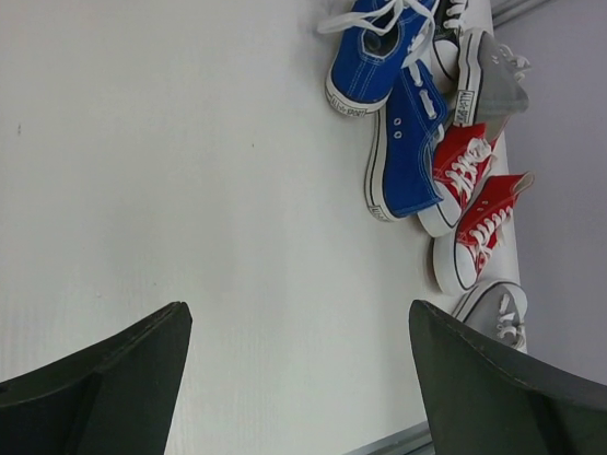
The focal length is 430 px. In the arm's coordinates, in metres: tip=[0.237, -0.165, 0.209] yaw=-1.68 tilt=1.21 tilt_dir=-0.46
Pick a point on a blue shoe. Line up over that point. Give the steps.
Blue shoe: at (400, 188)
Where the gripper would land: (113, 328)
Offset right in the image ≈ 0.270 m
Offset up in the image ≈ 0.154 m
Image right, in the arm's axes = (cos(yaw), sin(yaw)) = (cos(-1.68), sin(-1.68)) = (-0.109, -0.994)
Image up, in the arm's axes = (-sin(yaw), cos(yaw)) = (0.994, -0.109)
Move = offset right × image right + offset up × image up = 0.270 × (-0.109, -0.994) + 0.154 × (0.994, -0.109) = (0.124, -0.285) m
Target = tip + move = (0.237, -0.165) + (0.124, -0.285) = (0.361, -0.450) m
Length of the move = √(0.124² + (-0.285)²) = 0.311 m
Lined up before moving (within 0.02 m)? 0.311 ≥ 0.02, so no
